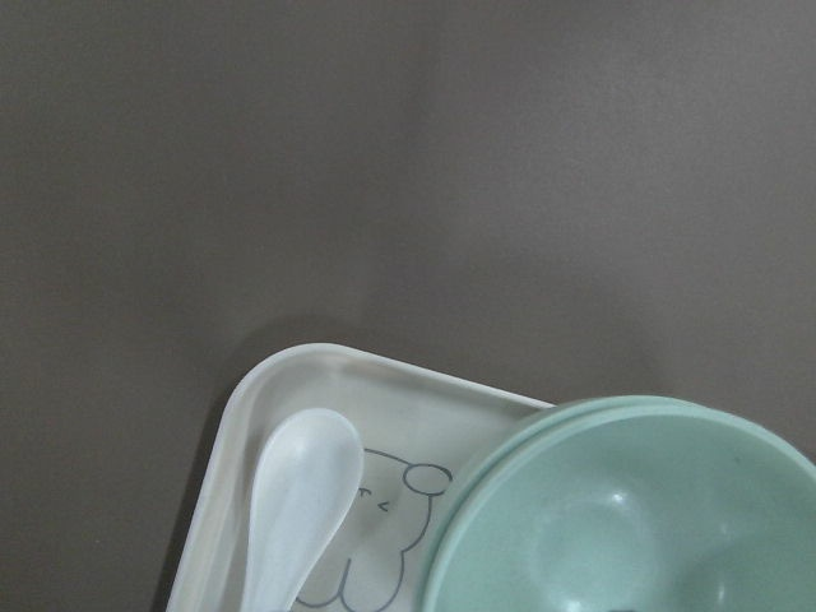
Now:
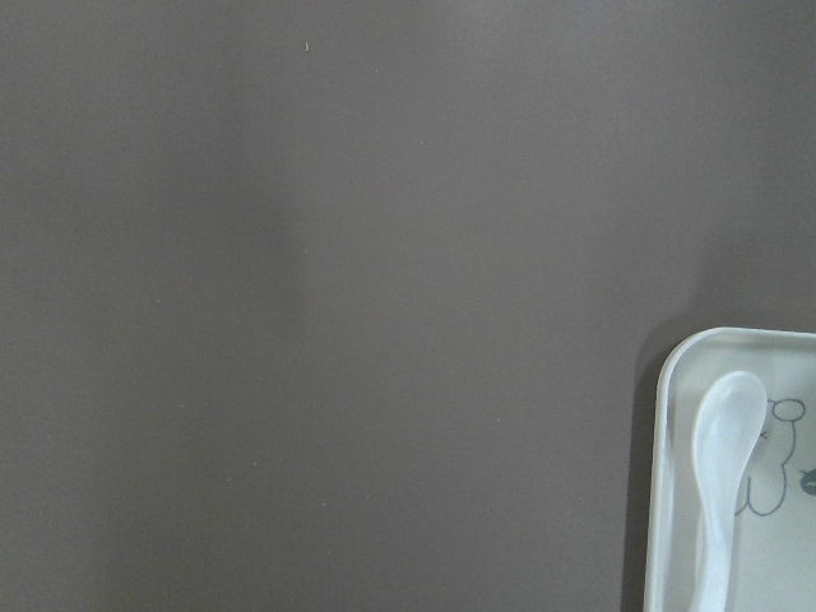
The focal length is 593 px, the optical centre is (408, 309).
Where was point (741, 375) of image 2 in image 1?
[324, 414]
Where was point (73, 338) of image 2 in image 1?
out of view
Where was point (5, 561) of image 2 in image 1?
out of view
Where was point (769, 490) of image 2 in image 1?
[376, 583]
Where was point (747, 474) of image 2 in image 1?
[345, 553]
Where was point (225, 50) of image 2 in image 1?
out of view
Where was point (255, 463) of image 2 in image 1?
out of view
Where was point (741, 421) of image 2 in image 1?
[328, 478]
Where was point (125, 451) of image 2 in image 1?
out of view
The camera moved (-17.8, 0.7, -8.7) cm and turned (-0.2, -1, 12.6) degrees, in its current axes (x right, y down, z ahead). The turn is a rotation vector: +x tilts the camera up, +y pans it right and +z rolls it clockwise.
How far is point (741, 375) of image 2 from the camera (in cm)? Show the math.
In image 1: (324, 414)
Lens distortion: small
Without the rotation = (324, 414) rotated by (0.2, 1, -12.6) degrees = (359, 426)
Shift in x = 359 - 741 = -382 px
Pixels from centre = 359 - 408 = -49 px
Depth = (focal length · move right - pixels from centre · move ahead) / shift = (593 · (-17.8) - (-49) · (-8.7)) / (-382) = (-10555.4 - 426.3) / (-382) = -10981.7 / (-382) = 28.7 cm
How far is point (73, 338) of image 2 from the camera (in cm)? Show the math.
In image 1: out of view, so can't triangulate
Depth by eye ≈ 27.8 cm
